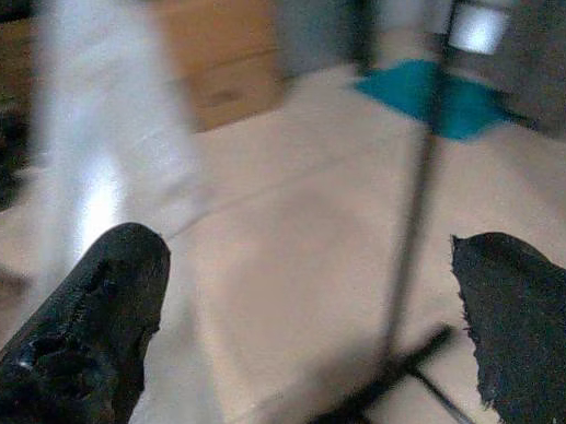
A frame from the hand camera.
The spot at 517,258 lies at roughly 3.3 in from the camera.
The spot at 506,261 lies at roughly 3.3 in from the camera.
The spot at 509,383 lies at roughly 3.1 in from the camera.
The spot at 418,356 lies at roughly 33.9 in from the camera.
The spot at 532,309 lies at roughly 2.9 in from the camera.
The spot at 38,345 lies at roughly 2.5 in from the camera.
